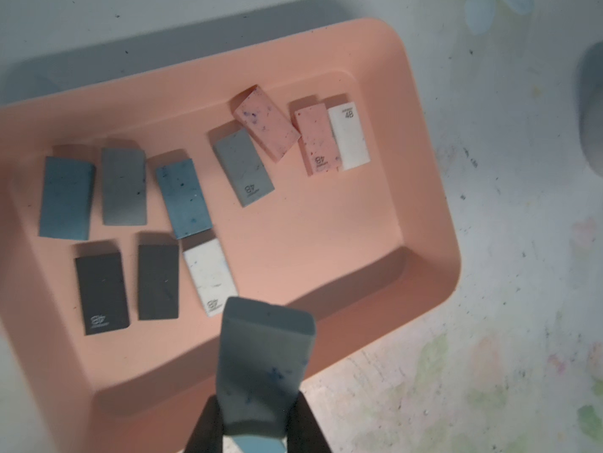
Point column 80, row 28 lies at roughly 0.16 m from the camera.
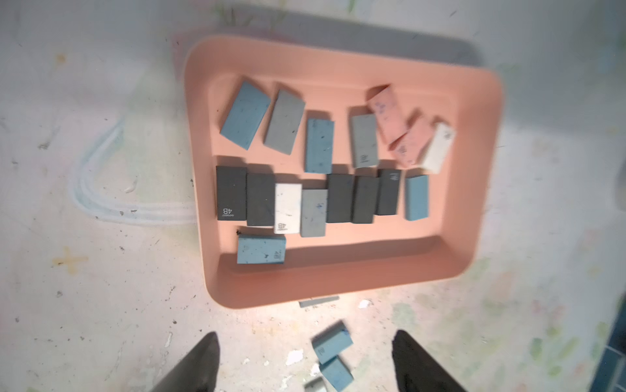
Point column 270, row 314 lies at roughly 0.24 m from the camera.
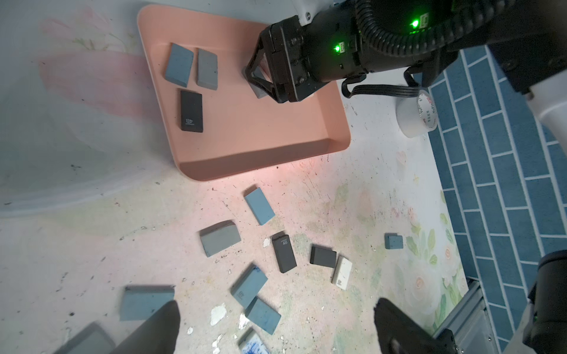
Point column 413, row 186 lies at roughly 0.48 m from the camera.
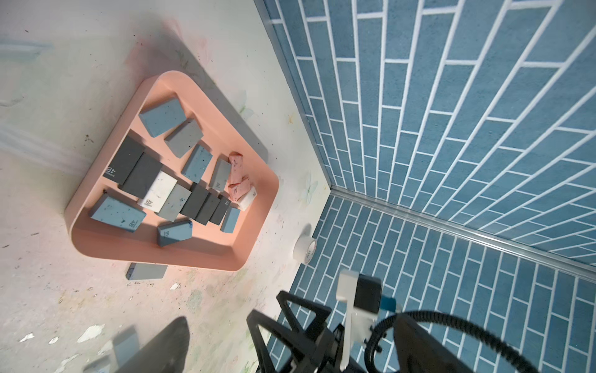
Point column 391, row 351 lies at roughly 0.67 m from the camera.
